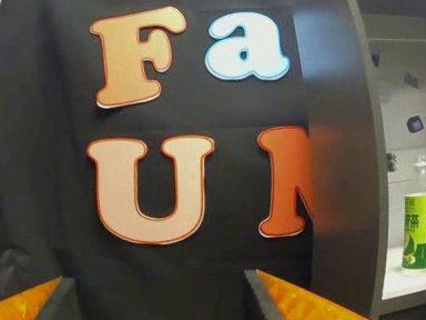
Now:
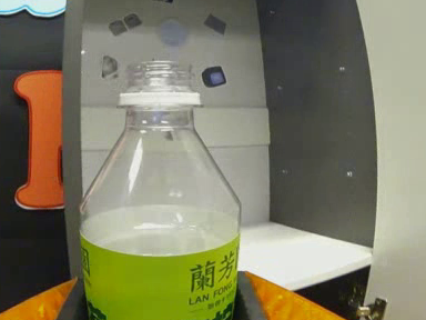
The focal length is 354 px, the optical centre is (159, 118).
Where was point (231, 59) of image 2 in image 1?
[425, 108]
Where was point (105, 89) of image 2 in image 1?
hidden
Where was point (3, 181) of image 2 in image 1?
[250, 217]
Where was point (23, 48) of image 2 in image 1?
[258, 108]
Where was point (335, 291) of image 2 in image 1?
out of view
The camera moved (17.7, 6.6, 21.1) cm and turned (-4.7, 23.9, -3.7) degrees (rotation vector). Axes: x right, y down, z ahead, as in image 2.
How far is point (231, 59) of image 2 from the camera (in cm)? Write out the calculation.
Match in image 1: (425, 108)
Lens distortion: too large to triangulate
Depth by eye ≈ 63.9 cm
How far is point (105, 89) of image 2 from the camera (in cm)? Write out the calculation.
Match in image 1: hidden, so can't triangulate
Depth by eye ≈ 57.7 cm
